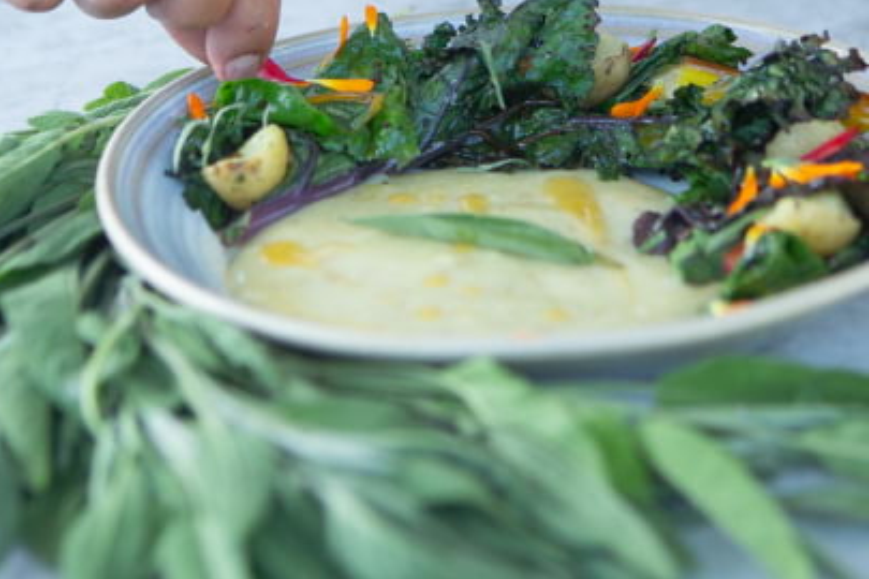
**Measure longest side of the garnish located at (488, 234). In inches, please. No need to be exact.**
3 in

